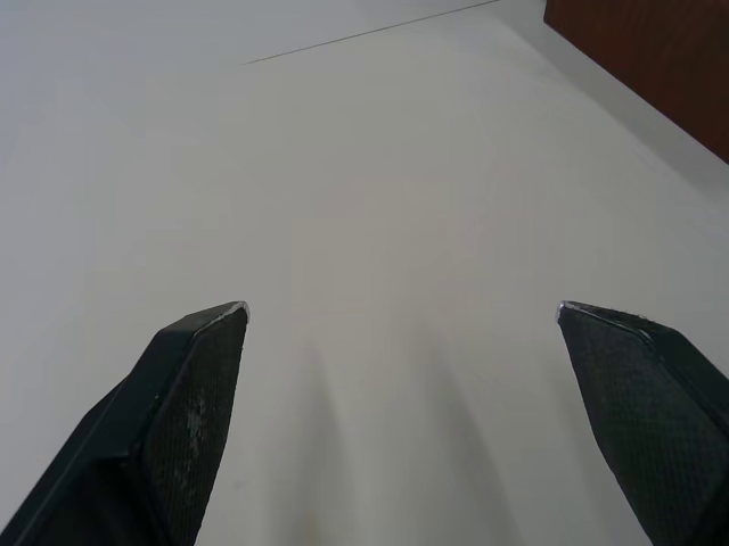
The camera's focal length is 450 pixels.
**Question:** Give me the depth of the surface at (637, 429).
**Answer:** 7.2 centimetres

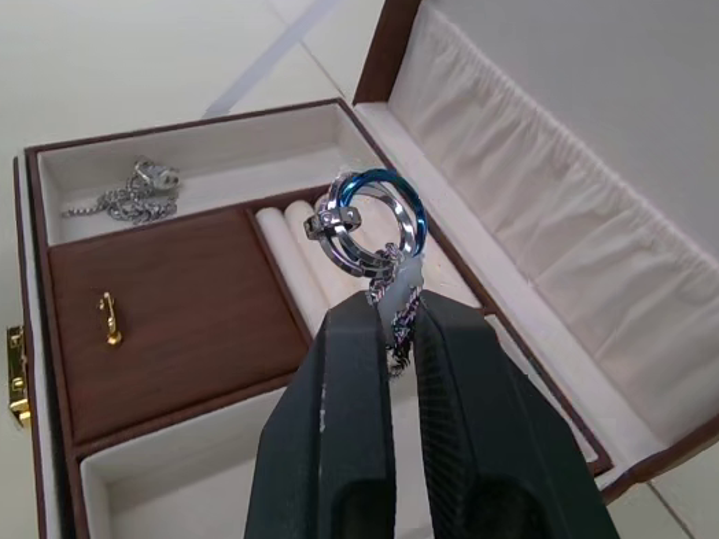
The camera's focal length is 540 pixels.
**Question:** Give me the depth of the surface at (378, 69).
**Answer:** 28.1 centimetres

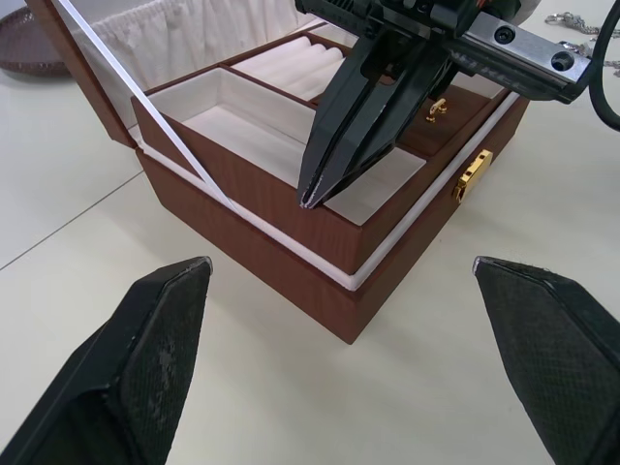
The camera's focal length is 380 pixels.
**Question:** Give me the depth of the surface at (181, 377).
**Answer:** 7.9 centimetres

